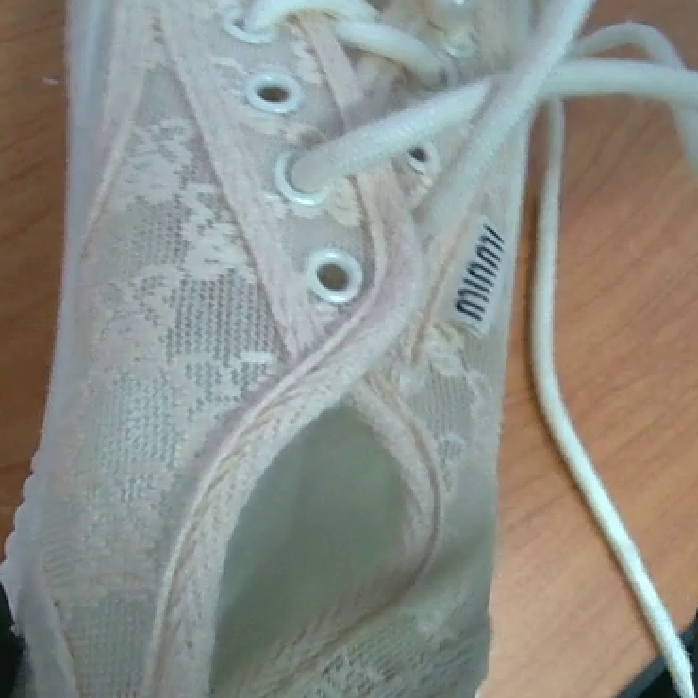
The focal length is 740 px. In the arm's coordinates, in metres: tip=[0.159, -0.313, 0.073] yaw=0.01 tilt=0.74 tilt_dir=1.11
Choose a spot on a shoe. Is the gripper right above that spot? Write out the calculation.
Shoe: at (248, 570)
Going straight down, the gripper lands at: (353, 628)
Offset right in the image: about -0.014 m
Offset up in the image: about 0.008 m
Image right, in the arm's axes = (cos(yaw), sin(yaw)) = (cos(0.01), sin(0.01)) = (1.000, 0.010)
Image up, in the arm's axes = (-sin(yaw), cos(yaw)) = (-0.010, 1.000)
Move = offset right * image right + offset up * image up = -0.014 * (1.000, 0.010) + 0.008 * (-0.010, 1.000) = (-0.014, 0.008) m
Target = tip + move = (0.159, -0.313) + (-0.014, 0.008) = (0.145, -0.305) m
Length of the move = sqrt((-0.014)^2 + 0.008^2) = 0.016 m
Lined up (within 0.02 m)? 0.016 < 0.02, so yes
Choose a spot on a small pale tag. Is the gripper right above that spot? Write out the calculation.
Small pale tag: at (474, 300)
Going straight down, the gripper lands at: (353, 628)
Offset right in the image: about 0.021 m
Offset up in the image: about 0.048 m
Image right, in the arm's axes = (cos(yaw), sin(yaw)) = (cos(0.01), sin(0.01)) = (1.000, 0.010)
Image up, in the arm's axes = (-sin(yaw), cos(yaw)) = (-0.010, 1.000)
Move = offset right * image right + offset up * image up = 0.021 * (1.000, 0.010) + 0.048 * (-0.010, 1.000) = (0.021, 0.048) m
Target = tip + move = (0.159, -0.313) + (0.021, 0.048) = (0.180, -0.265) m
Length of the move = sqrt(0.021^2 + 0.048^2) = 0.052 m
Lined up (within 0.02 m)? 0.052 >= 0.02, so no
